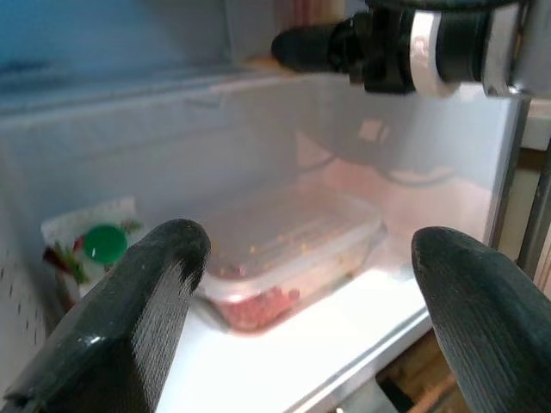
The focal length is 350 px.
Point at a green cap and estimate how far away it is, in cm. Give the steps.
Pixel: (106, 243)
Opposite edges: (105, 224), (105, 264)
Size in the image = 264 − 224 = 40 px
True size ≈ 2.8 cm
Depth = focal length × true size ÷ size in the image = 350 × 2.8 ÷ 40 = 24.5 cm
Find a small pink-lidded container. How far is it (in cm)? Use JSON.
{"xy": [287, 245], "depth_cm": 28.7}
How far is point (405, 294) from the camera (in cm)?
31.2
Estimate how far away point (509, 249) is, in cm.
32.1
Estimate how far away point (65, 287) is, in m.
0.236
